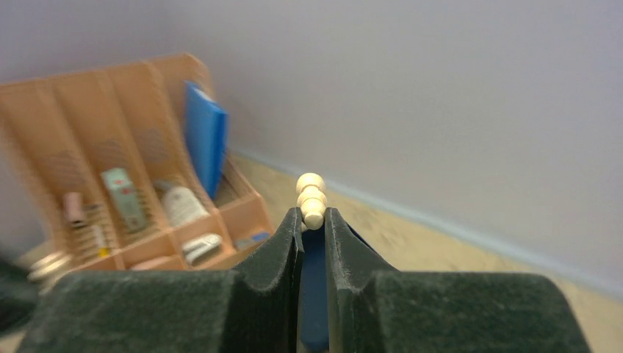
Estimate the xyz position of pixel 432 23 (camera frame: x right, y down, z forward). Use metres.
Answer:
(0.177, -0.243, 0.488)

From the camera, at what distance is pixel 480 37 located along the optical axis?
0.468 m

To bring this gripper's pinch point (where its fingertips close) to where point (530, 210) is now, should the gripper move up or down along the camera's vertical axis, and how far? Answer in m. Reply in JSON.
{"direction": "down", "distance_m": 0.037}

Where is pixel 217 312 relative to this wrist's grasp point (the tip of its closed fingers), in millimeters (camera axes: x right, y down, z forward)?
(-9, -1, -115)

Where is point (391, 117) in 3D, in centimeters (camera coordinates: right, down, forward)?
(13.9, -12.2, 60.3)

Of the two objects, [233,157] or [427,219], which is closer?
[427,219]

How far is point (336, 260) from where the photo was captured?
8.7 cm

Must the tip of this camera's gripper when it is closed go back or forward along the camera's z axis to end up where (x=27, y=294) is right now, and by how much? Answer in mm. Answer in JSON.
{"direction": "forward", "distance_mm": 35}

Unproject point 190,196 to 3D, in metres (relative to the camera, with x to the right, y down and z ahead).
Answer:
(-0.262, 0.031, 0.659)

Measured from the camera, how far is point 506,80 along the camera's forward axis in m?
0.479

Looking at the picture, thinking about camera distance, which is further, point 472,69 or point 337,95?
point 337,95

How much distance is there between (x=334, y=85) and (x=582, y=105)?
0.396 metres

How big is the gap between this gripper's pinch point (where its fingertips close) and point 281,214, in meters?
0.535

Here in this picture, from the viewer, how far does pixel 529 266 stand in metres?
0.598

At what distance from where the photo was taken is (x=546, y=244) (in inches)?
23.28

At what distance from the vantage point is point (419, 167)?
2.077ft

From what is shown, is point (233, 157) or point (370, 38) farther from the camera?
point (233, 157)

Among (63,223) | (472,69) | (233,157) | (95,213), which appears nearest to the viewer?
(472,69)

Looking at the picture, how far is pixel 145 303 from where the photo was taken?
1.26 inches

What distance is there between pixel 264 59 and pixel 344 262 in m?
0.660

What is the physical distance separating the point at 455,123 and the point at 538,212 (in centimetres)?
22.0

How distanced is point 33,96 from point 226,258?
41.4cm

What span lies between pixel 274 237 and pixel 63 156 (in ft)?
2.214

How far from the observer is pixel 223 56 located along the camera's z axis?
2.368ft

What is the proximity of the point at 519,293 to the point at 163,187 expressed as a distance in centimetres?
76.5

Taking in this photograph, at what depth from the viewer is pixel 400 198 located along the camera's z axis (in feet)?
2.289

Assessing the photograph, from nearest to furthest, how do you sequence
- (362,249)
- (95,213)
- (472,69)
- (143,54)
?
(362,249) → (472,69) → (95,213) → (143,54)
